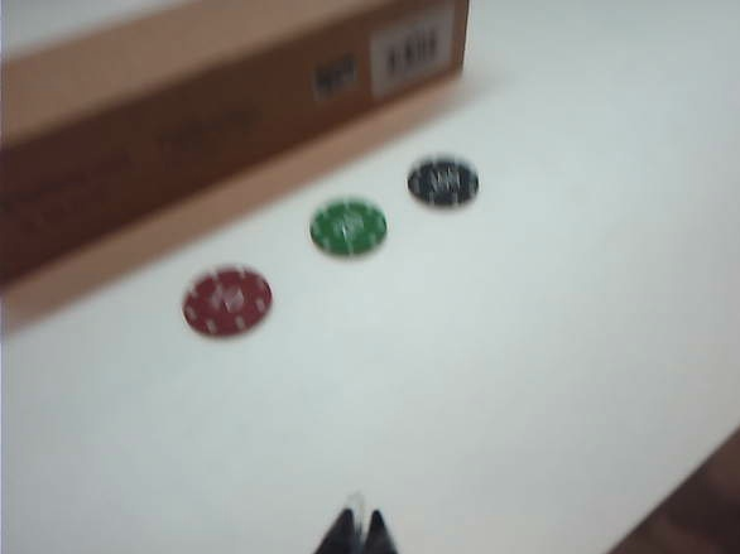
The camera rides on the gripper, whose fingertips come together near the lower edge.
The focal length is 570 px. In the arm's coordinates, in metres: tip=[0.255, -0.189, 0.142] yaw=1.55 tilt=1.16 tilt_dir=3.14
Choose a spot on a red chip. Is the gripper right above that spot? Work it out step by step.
Red chip: pixel (227, 300)
Going straight down, the gripper lands: below the image
Gap right in the image ≈ -0.081 m
Gap up in the image ≈ 0.130 m
Image right, in the arm's axes = (cos(yaw), sin(yaw)) = (cos(1.55), sin(1.55)) = (0.021, 1.000)
Image up, in the arm's axes = (-sin(yaw), cos(yaw)) = (-1.000, 0.021)
Move = gap right × image right + gap up × image up = -0.081 × (0.021, 1.000) + 0.130 × (-1.000, 0.021) = (-0.132, -0.078) m
Goal = tip + move = (0.255, -0.189) + (-0.132, -0.078) = (0.123, -0.267) m
Distance to move = √((-0.132)² + (-0.078)²) = 0.153 m
Lined up (within 0.02 m)? 0.153 ≥ 0.02, so no
